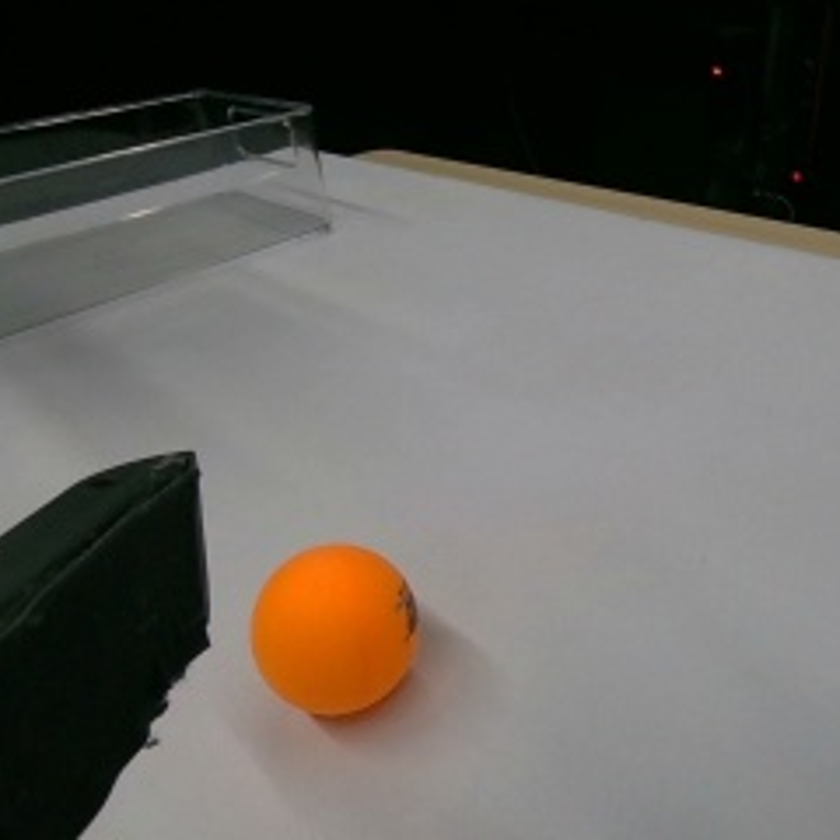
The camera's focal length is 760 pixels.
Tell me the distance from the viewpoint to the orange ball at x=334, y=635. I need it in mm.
around 168 mm
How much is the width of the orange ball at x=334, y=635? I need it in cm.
around 3.7 cm
